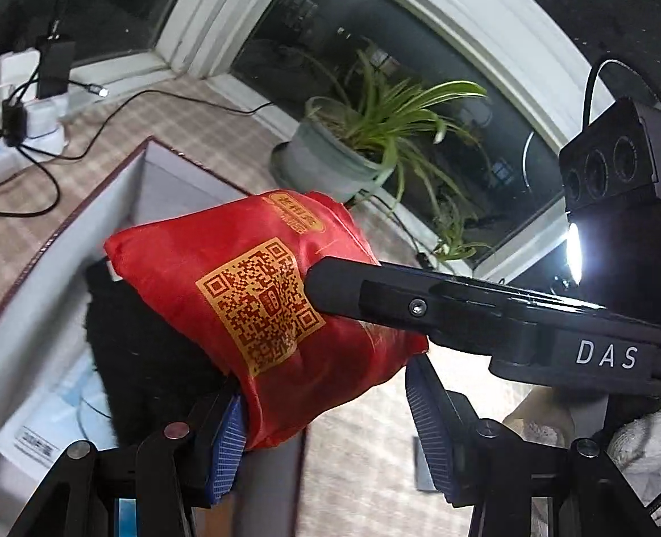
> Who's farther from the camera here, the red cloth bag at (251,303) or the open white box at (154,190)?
The open white box sits farther back.
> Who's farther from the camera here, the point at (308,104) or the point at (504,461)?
The point at (308,104) sits farther back.
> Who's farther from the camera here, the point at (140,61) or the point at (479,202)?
The point at (479,202) sits farther back.
